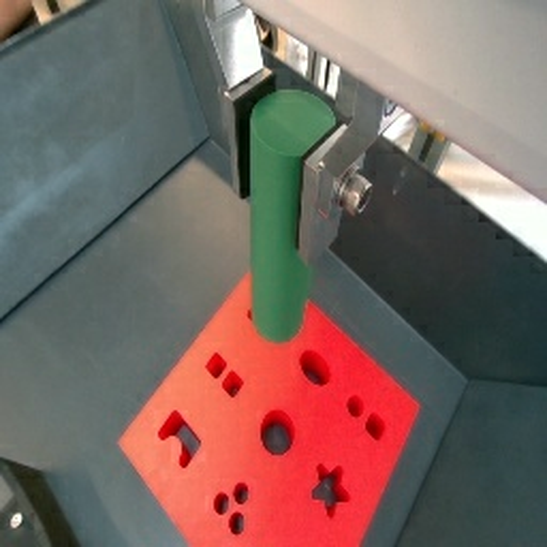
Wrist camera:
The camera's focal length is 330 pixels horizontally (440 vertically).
Q1. If you stretched a string from the spot at pixel (248, 214) straight to the spot at pixel (466, 383), how long would it be?
A1. 13.8 inches.

Q2. am i right that the spot at pixel (426, 385) is further from camera than the spot at pixel (197, 513)
(Y/N)
A2. Y.

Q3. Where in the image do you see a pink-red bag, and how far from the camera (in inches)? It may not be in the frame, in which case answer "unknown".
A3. unknown

